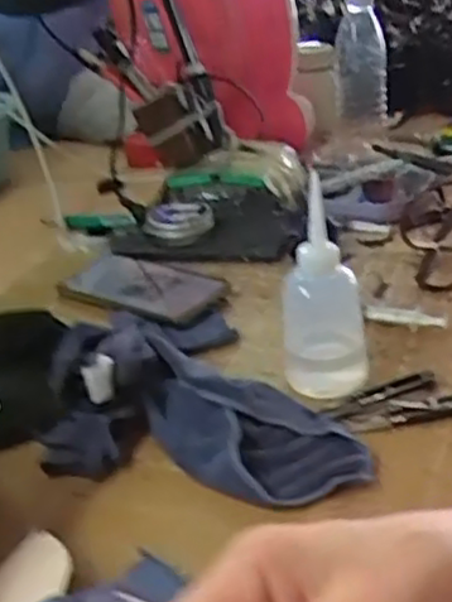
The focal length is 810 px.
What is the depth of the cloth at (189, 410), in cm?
58.6
